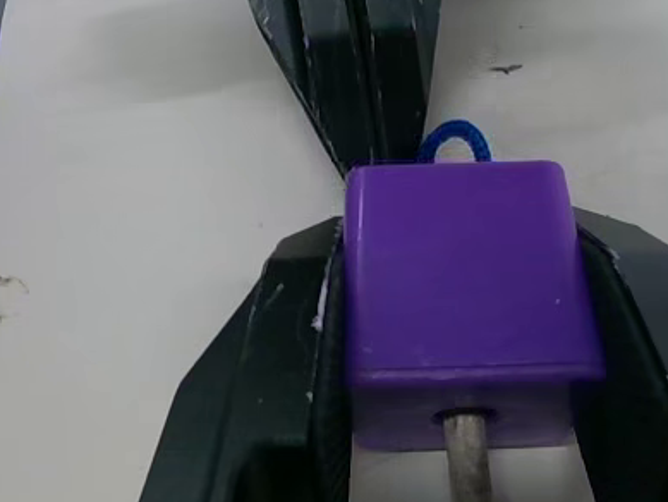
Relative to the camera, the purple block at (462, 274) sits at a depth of 7.8cm.
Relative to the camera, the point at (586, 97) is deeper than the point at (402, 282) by 4.1cm.
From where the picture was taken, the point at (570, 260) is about 7.7cm away.
